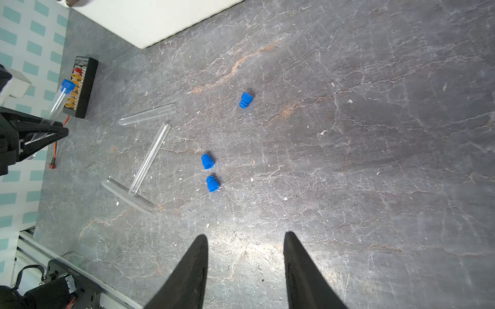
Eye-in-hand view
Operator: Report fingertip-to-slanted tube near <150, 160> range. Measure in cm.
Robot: 30.5
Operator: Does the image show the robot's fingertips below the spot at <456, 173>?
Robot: yes
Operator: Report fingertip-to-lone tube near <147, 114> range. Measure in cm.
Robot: 33.6
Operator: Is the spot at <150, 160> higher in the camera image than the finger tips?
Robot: yes
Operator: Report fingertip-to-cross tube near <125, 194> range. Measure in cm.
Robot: 34.6
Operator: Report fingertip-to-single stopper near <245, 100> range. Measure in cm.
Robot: 20.3
